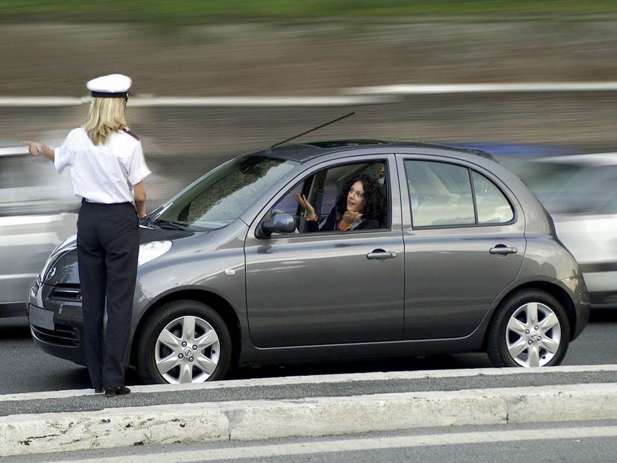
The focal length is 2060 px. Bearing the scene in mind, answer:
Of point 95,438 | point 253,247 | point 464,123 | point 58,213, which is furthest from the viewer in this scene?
point 464,123

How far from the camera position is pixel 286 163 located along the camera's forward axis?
44.7ft

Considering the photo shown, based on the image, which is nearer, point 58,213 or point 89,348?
point 89,348

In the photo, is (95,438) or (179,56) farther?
(179,56)

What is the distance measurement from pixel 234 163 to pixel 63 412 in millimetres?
4620

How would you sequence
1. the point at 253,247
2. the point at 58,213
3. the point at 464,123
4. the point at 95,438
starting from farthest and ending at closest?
1. the point at 464,123
2. the point at 58,213
3. the point at 253,247
4. the point at 95,438

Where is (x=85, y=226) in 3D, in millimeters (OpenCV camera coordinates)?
(-1201, -24, 11133)

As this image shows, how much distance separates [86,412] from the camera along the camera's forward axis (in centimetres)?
1031

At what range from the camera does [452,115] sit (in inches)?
1501

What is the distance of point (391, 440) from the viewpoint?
10539 millimetres

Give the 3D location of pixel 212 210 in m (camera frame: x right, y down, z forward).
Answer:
(-0.63, -0.14, 13.52)

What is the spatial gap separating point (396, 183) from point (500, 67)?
26.8m

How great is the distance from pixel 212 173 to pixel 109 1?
2608 centimetres

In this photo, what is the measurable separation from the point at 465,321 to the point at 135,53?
25.2 m

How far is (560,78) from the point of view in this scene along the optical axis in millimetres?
40375

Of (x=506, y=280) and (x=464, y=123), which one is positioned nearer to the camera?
(x=506, y=280)

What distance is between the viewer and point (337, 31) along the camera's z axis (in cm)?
4000

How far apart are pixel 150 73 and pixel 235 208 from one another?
24512mm

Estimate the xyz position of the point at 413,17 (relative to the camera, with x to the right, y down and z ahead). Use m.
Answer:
(2.07, -4.24, 40.97)

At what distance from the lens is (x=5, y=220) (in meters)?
16.8

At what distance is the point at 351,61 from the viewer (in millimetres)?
39000

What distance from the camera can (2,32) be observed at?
124 ft

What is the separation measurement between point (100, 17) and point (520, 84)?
26.5 ft
